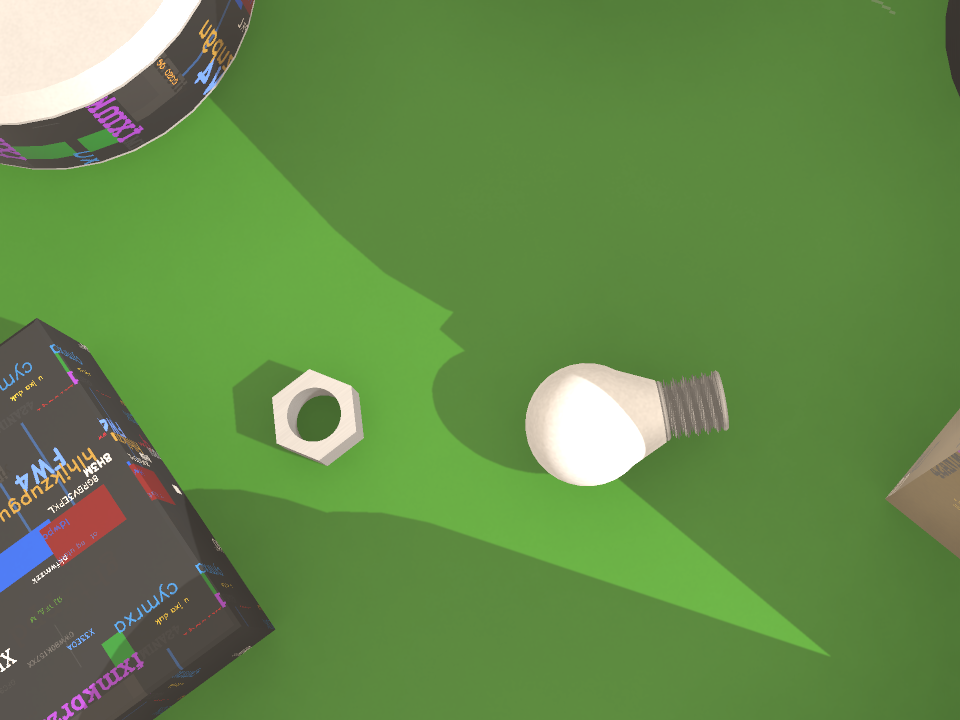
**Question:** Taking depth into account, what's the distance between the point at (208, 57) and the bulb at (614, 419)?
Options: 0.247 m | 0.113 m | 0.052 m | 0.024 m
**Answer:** 0.113 m

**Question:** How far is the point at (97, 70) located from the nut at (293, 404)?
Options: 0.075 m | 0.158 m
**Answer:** 0.075 m

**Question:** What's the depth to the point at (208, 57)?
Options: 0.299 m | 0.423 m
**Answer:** 0.299 m

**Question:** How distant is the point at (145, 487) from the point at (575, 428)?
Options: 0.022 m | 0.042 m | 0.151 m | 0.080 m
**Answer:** 0.080 m

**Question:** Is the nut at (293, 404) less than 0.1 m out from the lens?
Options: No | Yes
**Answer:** No

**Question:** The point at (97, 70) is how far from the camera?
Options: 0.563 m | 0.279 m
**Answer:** 0.279 m

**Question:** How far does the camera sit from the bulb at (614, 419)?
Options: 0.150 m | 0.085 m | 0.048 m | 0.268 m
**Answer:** 0.268 m

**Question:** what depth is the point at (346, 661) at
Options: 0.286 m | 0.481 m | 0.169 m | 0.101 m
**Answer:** 0.286 m

